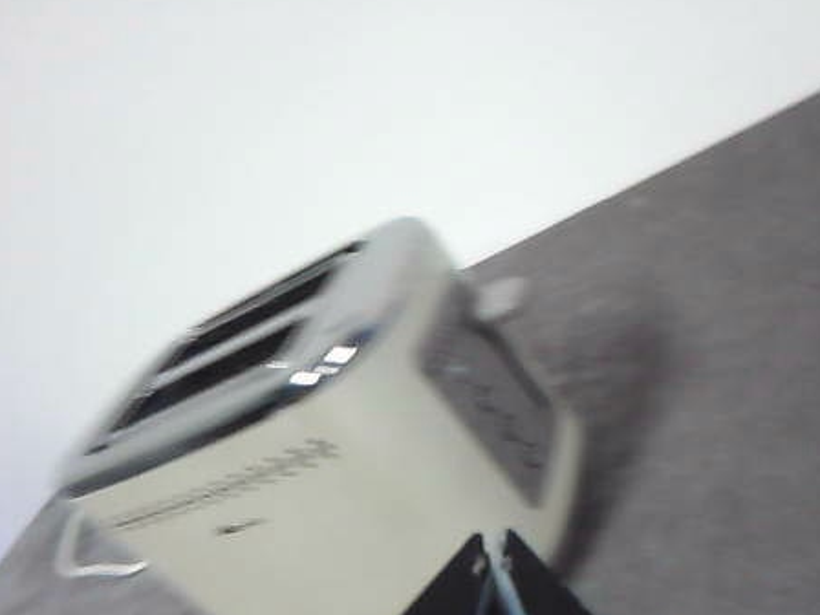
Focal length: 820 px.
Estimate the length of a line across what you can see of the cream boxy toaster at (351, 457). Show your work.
True size ≈ 24.2 cm
Edge pixels: (179, 592), (505, 337)
Size in pixels = √((505 − 179)² + (592 − 337)²) = 414 px
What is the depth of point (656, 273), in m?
0.64
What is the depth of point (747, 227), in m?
0.61
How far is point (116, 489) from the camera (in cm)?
42.7
